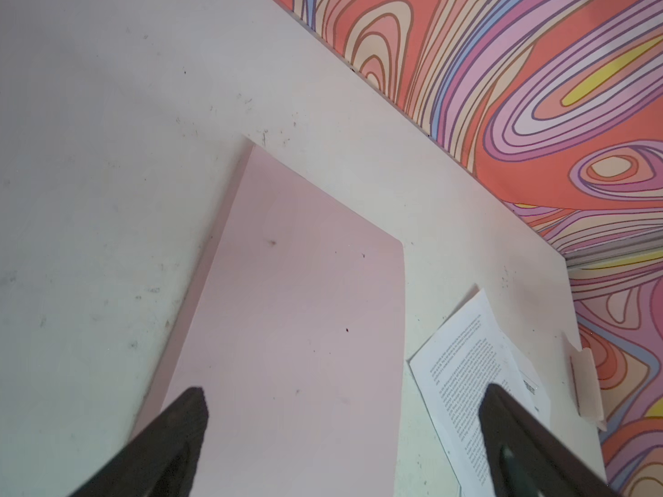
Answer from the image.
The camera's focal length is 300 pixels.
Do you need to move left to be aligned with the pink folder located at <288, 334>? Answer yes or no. yes
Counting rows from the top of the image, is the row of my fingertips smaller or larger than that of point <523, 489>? smaller
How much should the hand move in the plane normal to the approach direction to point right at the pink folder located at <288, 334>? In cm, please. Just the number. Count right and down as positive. (-4.5, 12.4)
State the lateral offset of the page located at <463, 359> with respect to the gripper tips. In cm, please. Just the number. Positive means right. 18.1
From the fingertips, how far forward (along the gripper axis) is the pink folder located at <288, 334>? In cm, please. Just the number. 15.9
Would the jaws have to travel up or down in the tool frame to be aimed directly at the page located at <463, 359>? down
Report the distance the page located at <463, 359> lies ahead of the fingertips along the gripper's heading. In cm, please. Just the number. 24.7
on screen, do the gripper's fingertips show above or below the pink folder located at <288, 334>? below
